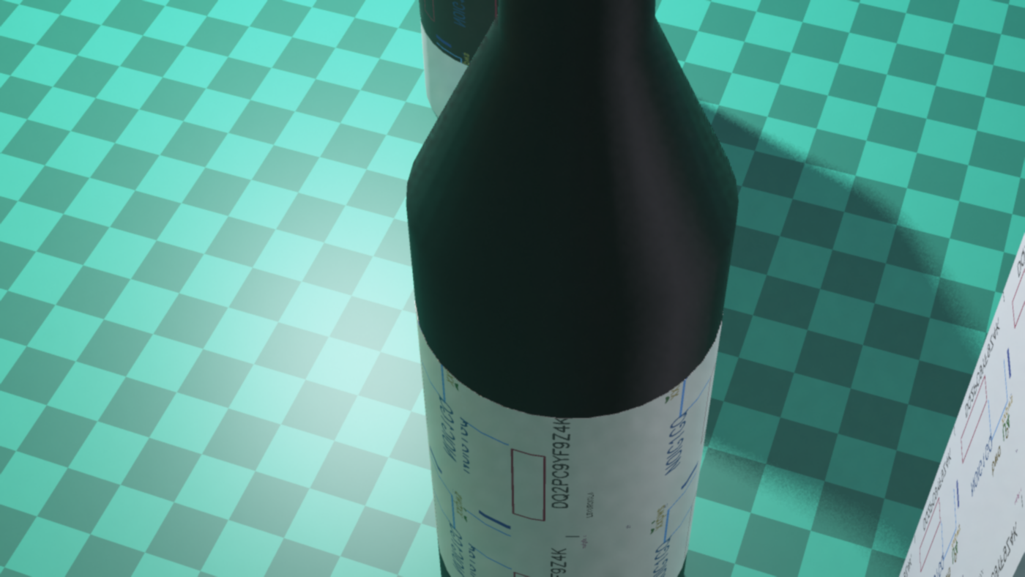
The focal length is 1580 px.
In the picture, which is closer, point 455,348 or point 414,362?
point 455,348

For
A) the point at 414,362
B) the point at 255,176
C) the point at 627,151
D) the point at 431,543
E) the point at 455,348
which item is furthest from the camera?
the point at 255,176

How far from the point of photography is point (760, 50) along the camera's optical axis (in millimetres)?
663

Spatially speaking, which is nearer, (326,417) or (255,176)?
(326,417)

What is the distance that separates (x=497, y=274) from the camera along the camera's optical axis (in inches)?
13.24

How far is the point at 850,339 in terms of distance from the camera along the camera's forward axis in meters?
0.567

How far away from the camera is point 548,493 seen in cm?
39.1

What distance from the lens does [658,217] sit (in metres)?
0.331

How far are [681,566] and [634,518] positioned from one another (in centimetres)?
6.3

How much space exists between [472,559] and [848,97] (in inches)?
11.74

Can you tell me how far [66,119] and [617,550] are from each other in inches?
13.25

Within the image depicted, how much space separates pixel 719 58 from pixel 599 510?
0.310 m

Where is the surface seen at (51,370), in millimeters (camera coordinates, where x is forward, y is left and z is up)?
(562, 164, -29)

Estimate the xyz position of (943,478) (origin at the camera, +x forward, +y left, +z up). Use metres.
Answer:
(0.396, -0.108, -0.048)

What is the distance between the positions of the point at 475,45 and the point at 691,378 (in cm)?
25.0

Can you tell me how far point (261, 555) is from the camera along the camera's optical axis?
1.685 ft

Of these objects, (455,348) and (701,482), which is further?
(701,482)

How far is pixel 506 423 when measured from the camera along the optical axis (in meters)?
0.372

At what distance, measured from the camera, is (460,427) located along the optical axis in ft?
1.271

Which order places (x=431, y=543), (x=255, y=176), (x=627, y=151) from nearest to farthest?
(x=627, y=151)
(x=431, y=543)
(x=255, y=176)

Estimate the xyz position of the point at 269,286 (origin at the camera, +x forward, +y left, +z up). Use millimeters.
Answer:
(585, 90, 1)

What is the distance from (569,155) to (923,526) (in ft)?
0.540

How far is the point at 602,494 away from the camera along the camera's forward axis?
39.2 centimetres
